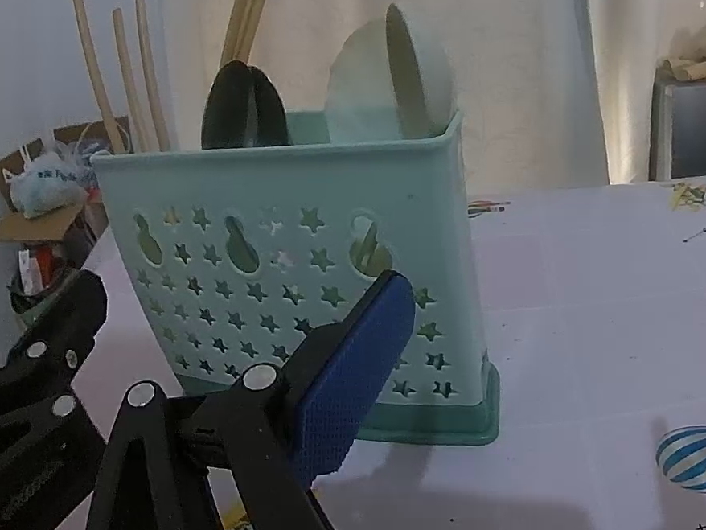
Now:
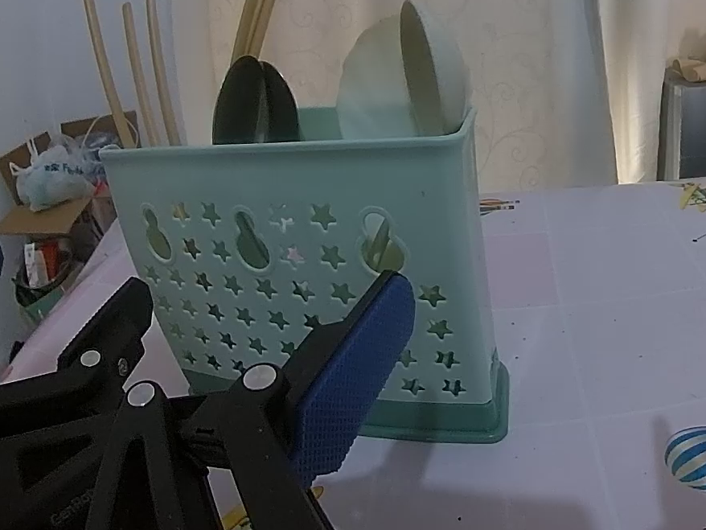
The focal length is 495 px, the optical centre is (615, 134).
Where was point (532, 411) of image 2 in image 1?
[525, 413]
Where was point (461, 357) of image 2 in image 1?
[451, 359]
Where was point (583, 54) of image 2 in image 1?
[574, 55]
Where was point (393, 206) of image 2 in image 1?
[382, 209]
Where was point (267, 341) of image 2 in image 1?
[258, 345]
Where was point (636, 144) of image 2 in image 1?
[627, 144]
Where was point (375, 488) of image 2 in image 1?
[369, 491]
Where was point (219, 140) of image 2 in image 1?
[208, 145]
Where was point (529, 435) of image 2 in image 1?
[522, 437]
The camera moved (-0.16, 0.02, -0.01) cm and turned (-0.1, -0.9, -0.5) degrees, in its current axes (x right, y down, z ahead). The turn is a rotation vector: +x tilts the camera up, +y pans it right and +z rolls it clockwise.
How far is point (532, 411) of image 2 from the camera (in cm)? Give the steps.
Match in image 1: (525, 413)
Lens distortion: too large to triangulate
Estimated depth ~ 20.6 cm
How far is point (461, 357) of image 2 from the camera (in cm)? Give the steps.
Match in image 1: (451, 359)
Lens distortion: too large to triangulate
Estimated depth ~ 15.3 cm
